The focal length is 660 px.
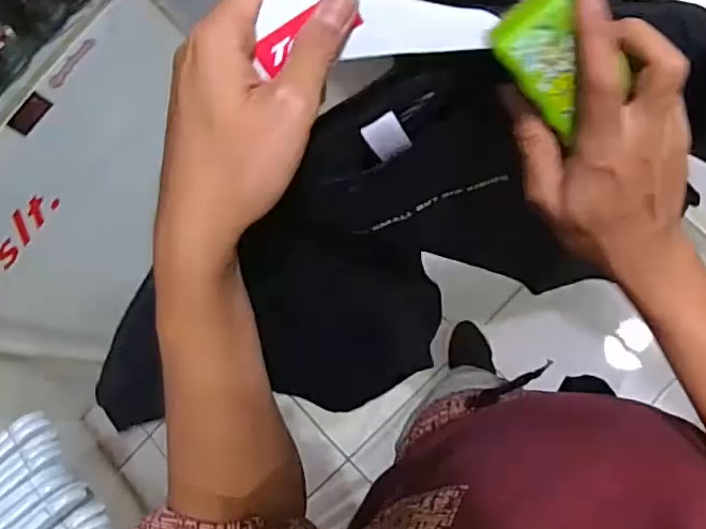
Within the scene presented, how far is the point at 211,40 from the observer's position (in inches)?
10.95

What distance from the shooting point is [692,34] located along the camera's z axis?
35.7cm

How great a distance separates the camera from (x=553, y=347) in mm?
1520

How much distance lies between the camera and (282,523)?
385 millimetres

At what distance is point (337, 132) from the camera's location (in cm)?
36.7

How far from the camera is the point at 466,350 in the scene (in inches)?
57.44

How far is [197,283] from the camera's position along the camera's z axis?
30.3 centimetres

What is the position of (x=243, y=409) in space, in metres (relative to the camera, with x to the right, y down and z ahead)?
(-0.061, 0.077, 0.347)

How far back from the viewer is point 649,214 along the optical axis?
33.2 centimetres

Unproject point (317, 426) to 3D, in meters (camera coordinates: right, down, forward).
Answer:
(-0.092, 0.373, 1.507)

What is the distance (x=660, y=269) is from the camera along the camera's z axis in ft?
1.14
